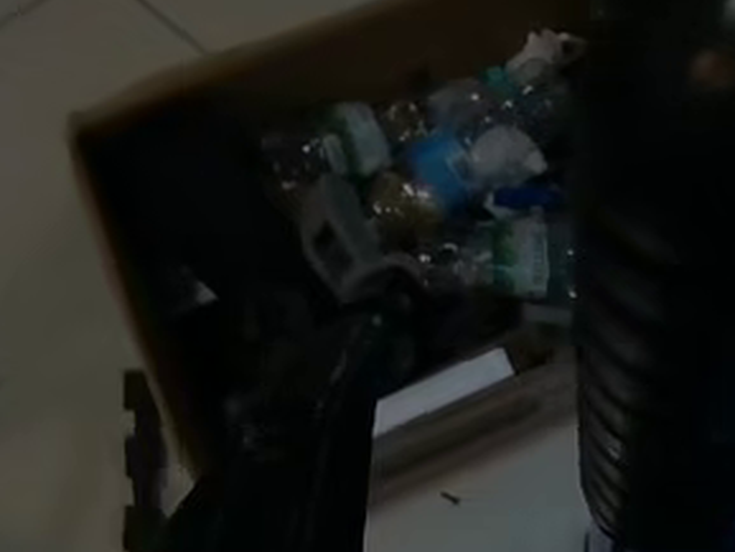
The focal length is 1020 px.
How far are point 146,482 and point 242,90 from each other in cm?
26.2

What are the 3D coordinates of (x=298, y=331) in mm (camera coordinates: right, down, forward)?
(-39, 33, 623)

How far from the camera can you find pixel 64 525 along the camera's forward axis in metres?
0.71

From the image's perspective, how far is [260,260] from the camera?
2.143 feet

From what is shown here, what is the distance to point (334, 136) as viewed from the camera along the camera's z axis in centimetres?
68.8

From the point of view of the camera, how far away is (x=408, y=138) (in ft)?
2.29

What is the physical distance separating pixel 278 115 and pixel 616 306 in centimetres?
64.5

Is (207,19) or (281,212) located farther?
(207,19)

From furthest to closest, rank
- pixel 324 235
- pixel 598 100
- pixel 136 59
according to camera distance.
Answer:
pixel 136 59, pixel 324 235, pixel 598 100

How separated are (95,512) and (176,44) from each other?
382 mm

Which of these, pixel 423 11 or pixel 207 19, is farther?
pixel 207 19

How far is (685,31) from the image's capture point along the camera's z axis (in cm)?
6.1

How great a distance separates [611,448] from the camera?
0.306ft

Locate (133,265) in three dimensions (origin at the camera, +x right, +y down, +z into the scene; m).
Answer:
(-0.140, -0.006, 0.650)

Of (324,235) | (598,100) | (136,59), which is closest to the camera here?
(598,100)

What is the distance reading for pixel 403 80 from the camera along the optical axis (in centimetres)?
73.1

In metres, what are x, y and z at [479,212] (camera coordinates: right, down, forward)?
(0.075, -0.042, 0.678)

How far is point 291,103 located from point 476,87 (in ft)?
0.43

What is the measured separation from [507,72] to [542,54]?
1.12 inches

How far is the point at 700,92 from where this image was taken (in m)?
0.06

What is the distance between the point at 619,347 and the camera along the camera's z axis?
0.262 ft

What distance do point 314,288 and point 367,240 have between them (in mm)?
45
